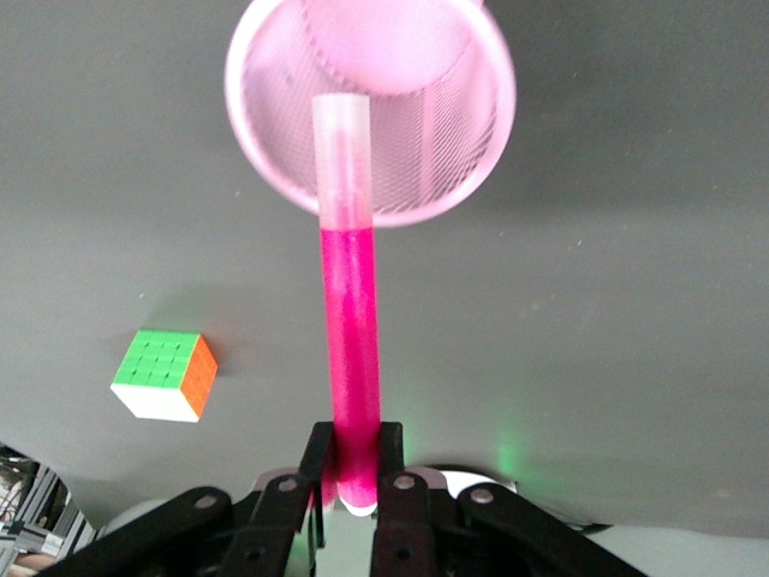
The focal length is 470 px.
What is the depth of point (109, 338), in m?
0.448
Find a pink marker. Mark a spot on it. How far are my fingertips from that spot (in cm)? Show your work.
Where the fingertips would meet: at (359, 469), depth ≈ 16.4 cm
Pink marker: at (349, 301), depth ≈ 13.2 cm
Forward = object depth − fingertip depth = 13.2 − 16.4 = -3.2 cm
Right of the fingertips ≈ -0.1 cm
Down from the fingertips ≈ -6.0 cm
Distance = √(forward² + right² + down²) = √((-3.2)² + (-0.1)² + (-6.0)²) = 6.8 cm
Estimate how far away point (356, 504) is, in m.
0.150
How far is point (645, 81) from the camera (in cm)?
22.7
